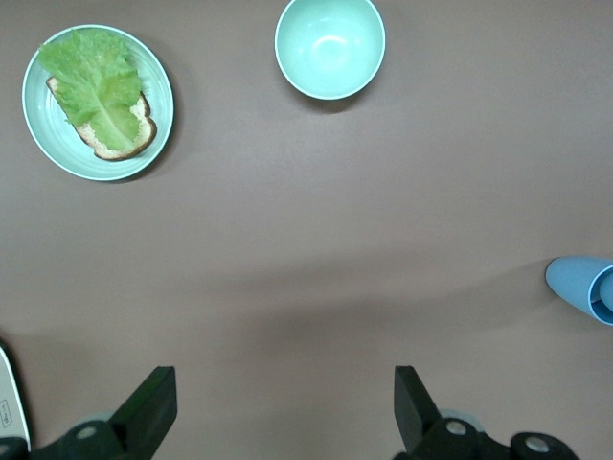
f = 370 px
1. the spot at pixel (18, 194) further from lens than the spot at pixel (415, 439)
yes
2. From the spot at pixel (536, 93), how far is the spot at pixel (415, 439)? In mm, please. Leave out the unit.
549
3. Q: distance between the spot at pixel (560, 246) and the spot at pixel (86, 408)? In mm, please. Leave out the unit.
762
